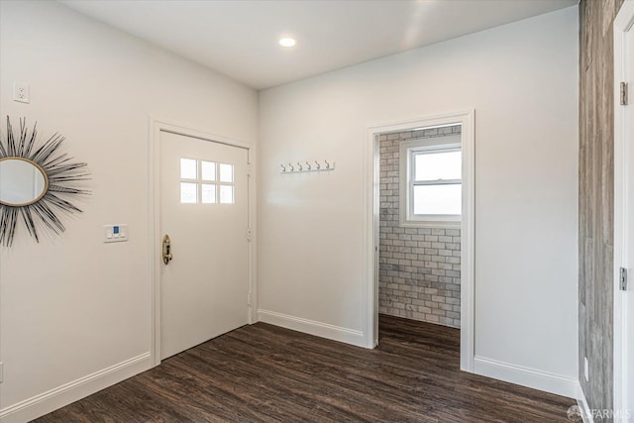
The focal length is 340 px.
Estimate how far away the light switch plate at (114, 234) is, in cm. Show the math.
Endpoints: (103, 233), (128, 233)
Physical size ≈ 19.5 cm
Apparent size = 128 - 103 = 25 px
Distance = focal length × physical size / apparent size = 340 × 19.5 / 25 = 265.2 cm
